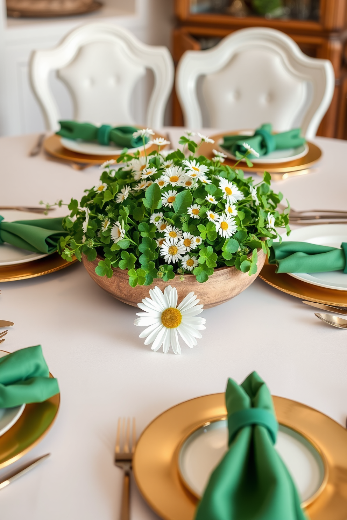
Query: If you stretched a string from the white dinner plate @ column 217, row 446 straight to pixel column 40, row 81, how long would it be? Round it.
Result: 1.9 m.
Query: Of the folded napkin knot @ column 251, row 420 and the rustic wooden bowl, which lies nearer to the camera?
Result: The folded napkin knot.
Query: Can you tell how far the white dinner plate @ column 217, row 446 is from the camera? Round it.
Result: 1.2 m.
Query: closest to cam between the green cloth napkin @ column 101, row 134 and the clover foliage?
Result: The clover foliage.
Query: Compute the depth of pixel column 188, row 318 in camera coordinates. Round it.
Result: 1.3 m.
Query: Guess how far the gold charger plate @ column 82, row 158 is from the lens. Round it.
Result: 2.2 m.
